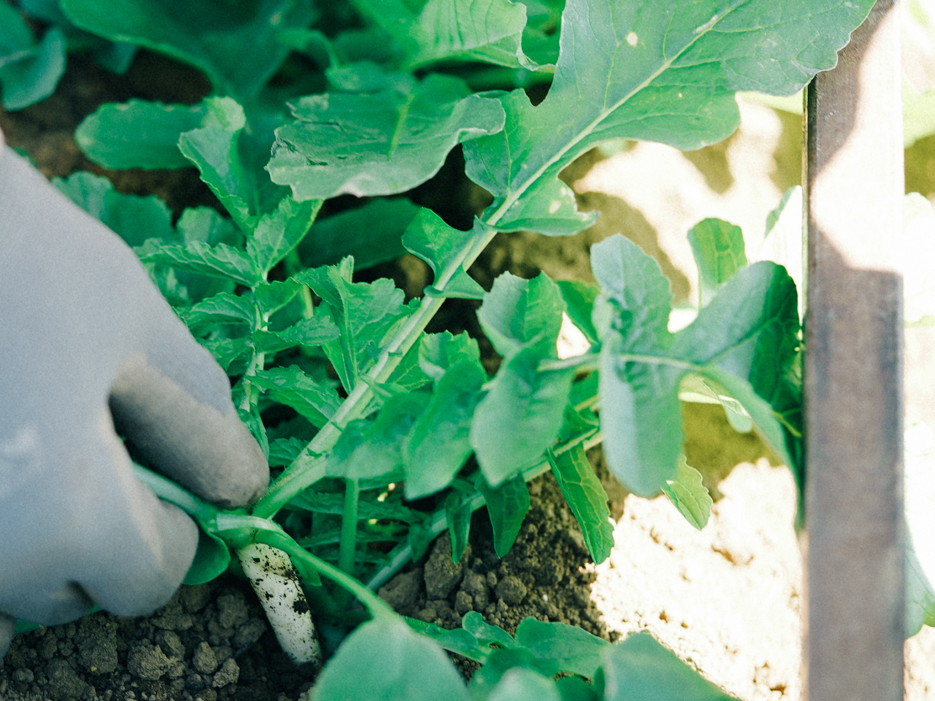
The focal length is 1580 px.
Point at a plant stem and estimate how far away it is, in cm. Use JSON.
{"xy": [391, 350], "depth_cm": 33.5}
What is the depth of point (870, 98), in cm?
31.4
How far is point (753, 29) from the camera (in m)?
0.313
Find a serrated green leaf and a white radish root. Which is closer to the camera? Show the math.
Serrated green leaf: pixel (696, 35), depth ≈ 31.8 cm
White radish root: pixel (282, 601), depth ≈ 35.5 cm
Compare the depths: 31.8 < 35.5
Answer: serrated green leaf
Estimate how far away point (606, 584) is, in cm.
36.9
